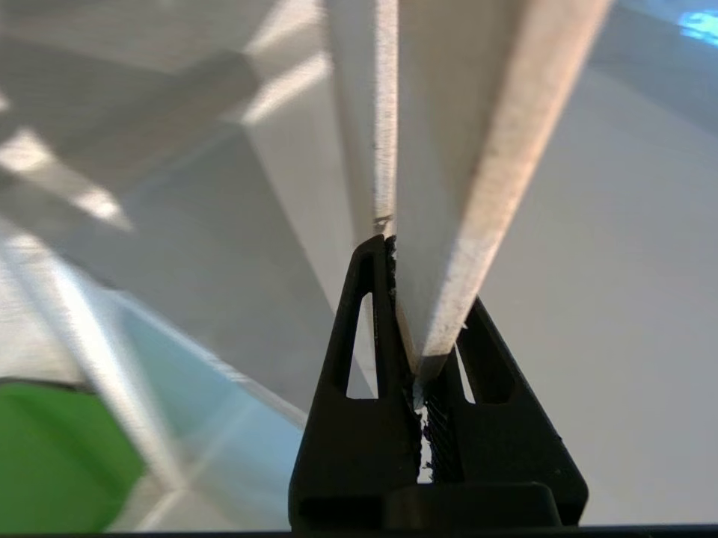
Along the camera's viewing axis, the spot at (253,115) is 330 millimetres out.
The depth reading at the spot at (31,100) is 238 millimetres.
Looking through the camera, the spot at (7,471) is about 311 millimetres away.
